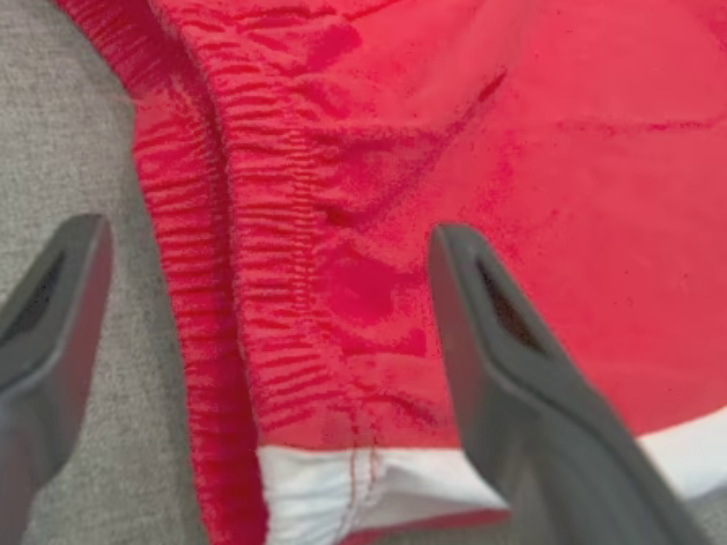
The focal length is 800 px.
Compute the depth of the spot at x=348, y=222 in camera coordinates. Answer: Depth: 153 millimetres.
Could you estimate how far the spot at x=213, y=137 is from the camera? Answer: That's 144 millimetres.
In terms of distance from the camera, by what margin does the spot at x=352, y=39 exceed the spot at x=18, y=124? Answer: The gap is 35 millimetres.
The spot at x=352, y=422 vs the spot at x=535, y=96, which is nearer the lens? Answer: The spot at x=352, y=422 is closer.
